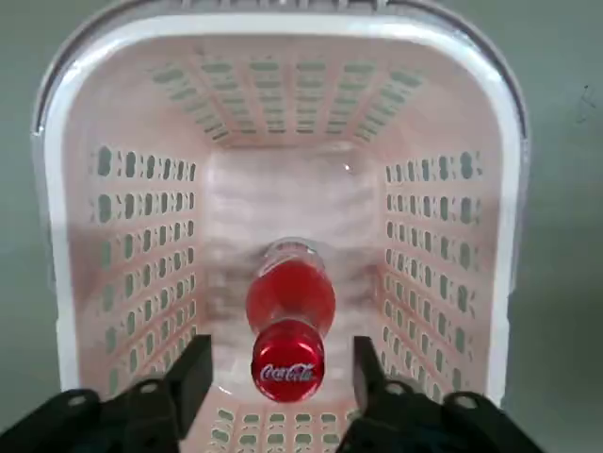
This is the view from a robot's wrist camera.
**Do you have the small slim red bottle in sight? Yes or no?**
Yes.

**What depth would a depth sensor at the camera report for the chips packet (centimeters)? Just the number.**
Not in this picture.

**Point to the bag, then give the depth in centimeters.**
Bag not visible.

